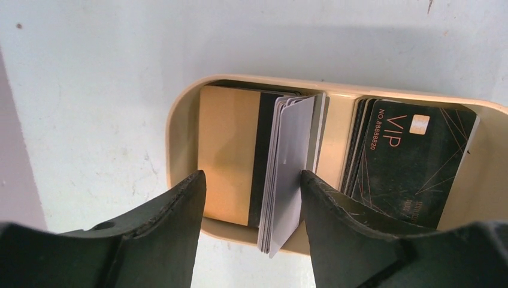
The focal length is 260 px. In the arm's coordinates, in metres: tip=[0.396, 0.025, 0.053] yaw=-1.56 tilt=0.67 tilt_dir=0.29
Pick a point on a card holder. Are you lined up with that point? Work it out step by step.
Card holder: pixel (477, 198)
Where the gripper would land, going straight down: (253, 173)
Error right in the image ≈ 0.133 m
Error up in the image ≈ -0.017 m
Image right, in the arm's axes = (cos(yaw), sin(yaw)) = (cos(-1.56), sin(-1.56)) = (0.011, -1.000)
Image up, in the arm's axes = (-sin(yaw), cos(yaw)) = (1.000, 0.011)
Move = error right * image right + error up * image up = 0.133 * (0.011, -1.000) + (-0.017) * (1.000, 0.011) = (-0.016, -0.133) m
New position = tip + move = (0.396, 0.025) + (-0.016, -0.133) = (0.380, -0.108) m
Distance to move = sqrt((-0.016)^2 + (-0.133)^2) = 0.134 m
Lined up (within 0.02 m)? 0.134 >= 0.02, so no
